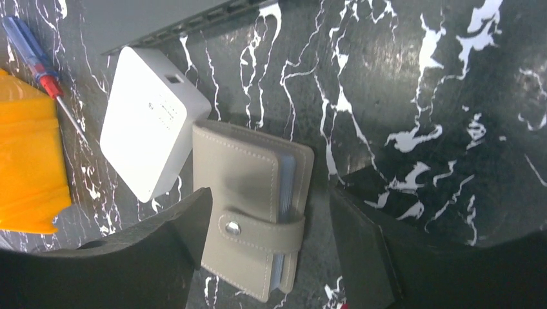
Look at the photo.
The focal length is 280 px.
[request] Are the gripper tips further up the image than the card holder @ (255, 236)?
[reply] Yes.
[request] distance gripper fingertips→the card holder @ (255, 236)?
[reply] 3.0 cm.
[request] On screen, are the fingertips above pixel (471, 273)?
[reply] Yes.
